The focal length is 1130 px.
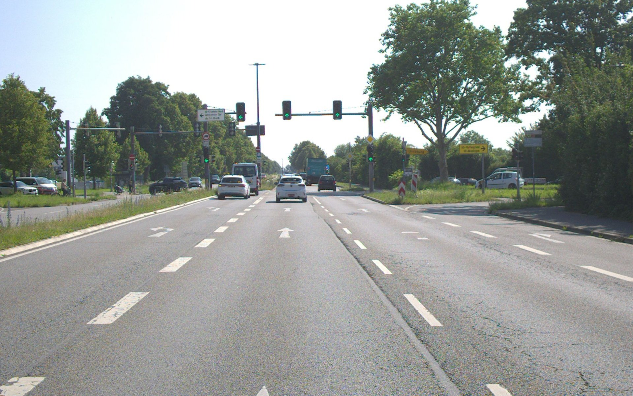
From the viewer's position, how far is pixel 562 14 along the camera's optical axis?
54.3 metres

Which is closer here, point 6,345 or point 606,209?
point 6,345

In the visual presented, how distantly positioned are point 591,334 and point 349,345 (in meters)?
2.54

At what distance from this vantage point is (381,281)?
16.0m

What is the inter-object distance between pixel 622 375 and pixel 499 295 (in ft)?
19.0

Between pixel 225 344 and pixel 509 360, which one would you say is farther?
pixel 225 344

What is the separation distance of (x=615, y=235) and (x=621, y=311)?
17.6 m

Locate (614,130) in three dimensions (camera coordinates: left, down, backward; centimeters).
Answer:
(-1041, -220, -3924)

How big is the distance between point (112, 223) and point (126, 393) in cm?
2420

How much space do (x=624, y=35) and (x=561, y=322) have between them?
43858 millimetres

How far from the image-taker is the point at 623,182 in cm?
3778

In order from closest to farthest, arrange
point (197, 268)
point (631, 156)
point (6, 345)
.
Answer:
1. point (6, 345)
2. point (197, 268)
3. point (631, 156)

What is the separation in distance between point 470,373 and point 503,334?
2.27m

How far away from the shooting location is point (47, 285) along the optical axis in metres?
15.4

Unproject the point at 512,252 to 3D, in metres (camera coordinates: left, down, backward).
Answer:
(-4.04, 1.19, -23.07)

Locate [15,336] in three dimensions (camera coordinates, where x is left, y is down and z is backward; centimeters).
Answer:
(276, 131, -1045)

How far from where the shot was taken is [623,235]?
29364mm

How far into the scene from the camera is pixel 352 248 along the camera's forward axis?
23.1m

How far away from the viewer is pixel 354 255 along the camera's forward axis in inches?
829

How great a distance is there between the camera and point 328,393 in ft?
26.1

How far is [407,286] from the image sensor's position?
15463 mm

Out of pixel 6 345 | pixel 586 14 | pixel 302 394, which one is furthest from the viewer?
pixel 586 14

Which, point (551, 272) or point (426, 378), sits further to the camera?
point (551, 272)
